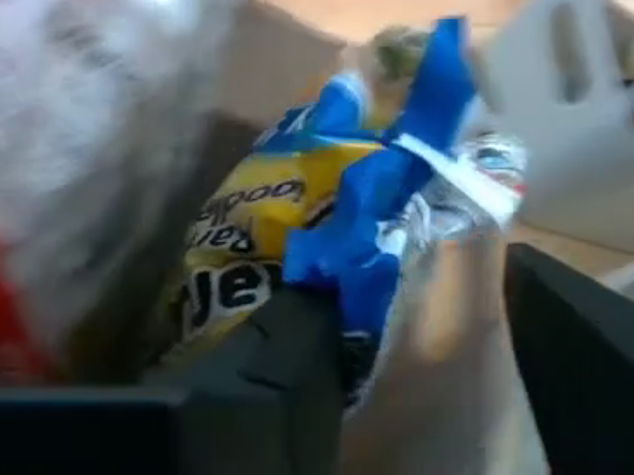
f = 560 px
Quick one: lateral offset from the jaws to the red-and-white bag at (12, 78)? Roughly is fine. My estimate is 0.05 m left.
